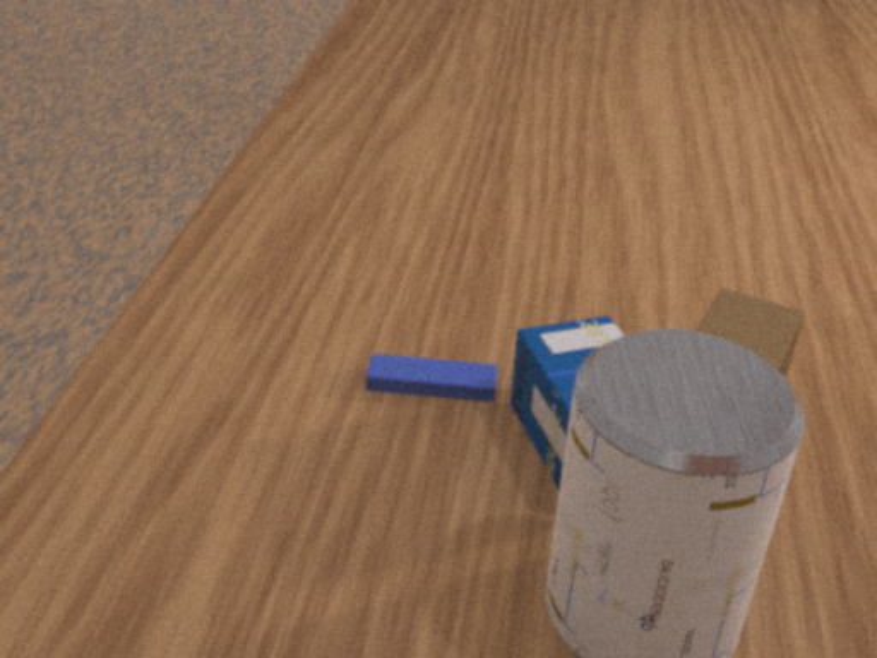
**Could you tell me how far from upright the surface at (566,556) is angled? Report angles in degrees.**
0 degrees

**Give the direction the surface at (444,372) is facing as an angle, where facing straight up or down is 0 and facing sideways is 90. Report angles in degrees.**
0 degrees

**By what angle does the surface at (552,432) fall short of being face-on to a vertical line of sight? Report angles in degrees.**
90 degrees

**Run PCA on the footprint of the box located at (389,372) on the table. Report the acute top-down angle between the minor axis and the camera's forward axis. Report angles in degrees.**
6 degrees

